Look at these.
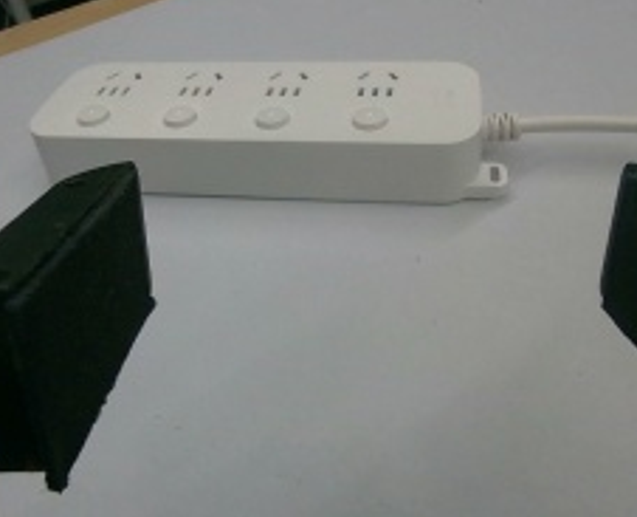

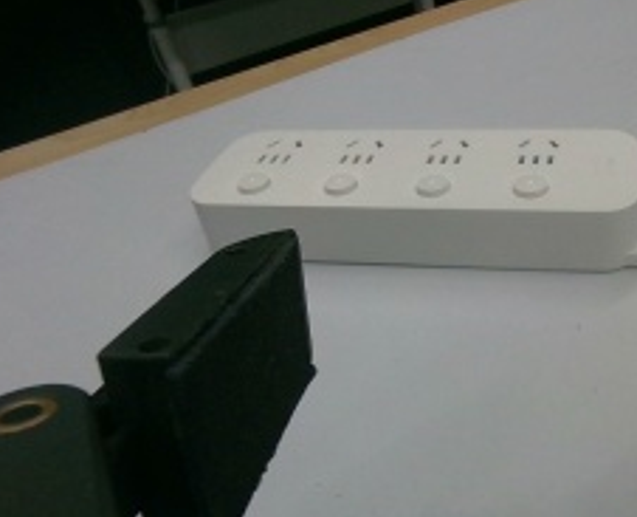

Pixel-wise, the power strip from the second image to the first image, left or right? left
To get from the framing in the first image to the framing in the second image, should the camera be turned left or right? left
